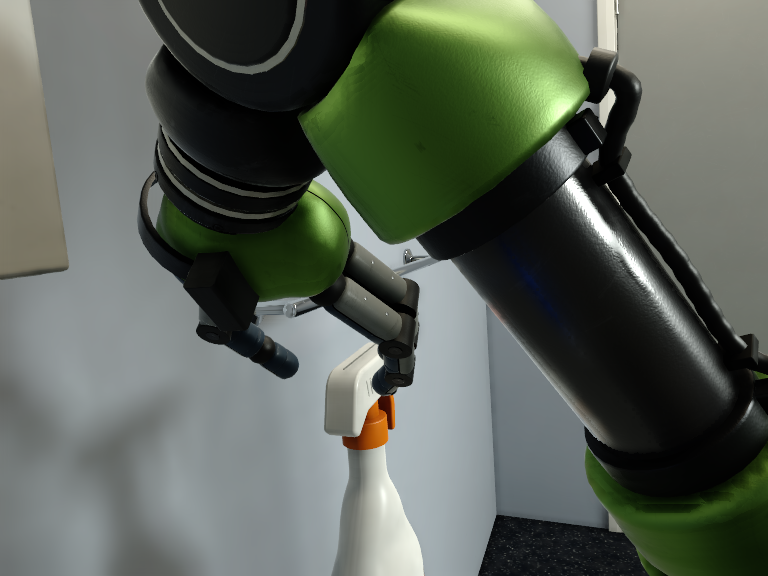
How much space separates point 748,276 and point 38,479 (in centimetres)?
189.3

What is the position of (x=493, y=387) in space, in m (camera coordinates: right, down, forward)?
(0.409, 0.372, 2.011)

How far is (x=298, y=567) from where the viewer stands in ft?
2.325

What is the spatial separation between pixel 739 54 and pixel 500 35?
6.247 feet

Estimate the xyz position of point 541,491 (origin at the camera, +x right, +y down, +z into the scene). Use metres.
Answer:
(0.587, 0.758, 2.003)

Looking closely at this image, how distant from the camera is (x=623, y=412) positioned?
161 millimetres

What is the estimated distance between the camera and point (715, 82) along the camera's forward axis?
1.627m

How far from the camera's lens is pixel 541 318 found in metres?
0.155

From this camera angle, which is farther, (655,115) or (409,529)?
(655,115)

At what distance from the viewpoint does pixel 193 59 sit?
5.64 inches

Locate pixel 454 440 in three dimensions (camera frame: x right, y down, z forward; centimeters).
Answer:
(19.6, 42.4, 149.6)

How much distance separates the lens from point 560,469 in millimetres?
1966

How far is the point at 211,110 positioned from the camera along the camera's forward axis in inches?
5.90

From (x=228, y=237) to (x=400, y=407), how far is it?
0.922 metres

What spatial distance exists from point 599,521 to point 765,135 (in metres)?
1.389

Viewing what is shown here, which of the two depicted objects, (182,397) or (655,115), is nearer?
(182,397)

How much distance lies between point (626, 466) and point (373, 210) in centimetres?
11.5

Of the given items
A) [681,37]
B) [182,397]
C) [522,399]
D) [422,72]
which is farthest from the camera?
[522,399]

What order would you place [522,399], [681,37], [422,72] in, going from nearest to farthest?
[422,72]
[681,37]
[522,399]

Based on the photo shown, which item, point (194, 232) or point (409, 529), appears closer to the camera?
point (194, 232)

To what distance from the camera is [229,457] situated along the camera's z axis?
58.1 cm

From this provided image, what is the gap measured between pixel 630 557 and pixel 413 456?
43.27 inches

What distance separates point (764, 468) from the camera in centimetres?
15.4
